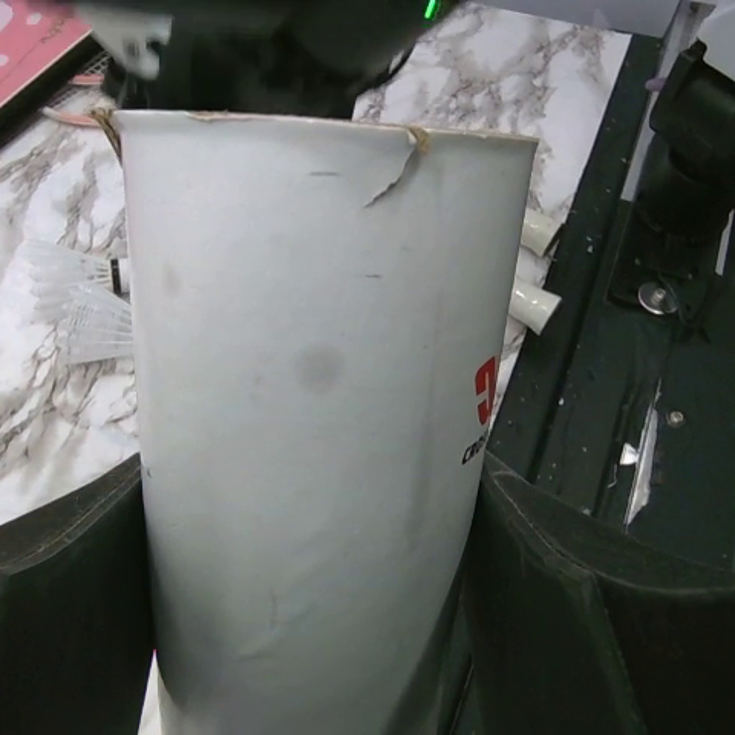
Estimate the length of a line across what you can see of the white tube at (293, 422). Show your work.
True size ≈ 5.5 cm
Edges: (140, 422), (487, 422)
Size in pixels = 487 - 140 = 347 px
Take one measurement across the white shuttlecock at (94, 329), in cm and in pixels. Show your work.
True size ≈ 5.3 cm
Edges: (94, 285), (94, 360)
Size in pixels = 360 - 285 = 75 px
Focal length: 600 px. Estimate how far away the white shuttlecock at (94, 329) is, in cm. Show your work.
Distance from the camera = focal length × true size / size in pixels = 600 × 5.3 / 75 = 42.4 cm
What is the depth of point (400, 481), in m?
0.086
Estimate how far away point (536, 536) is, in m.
0.085
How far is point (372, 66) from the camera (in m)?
0.190
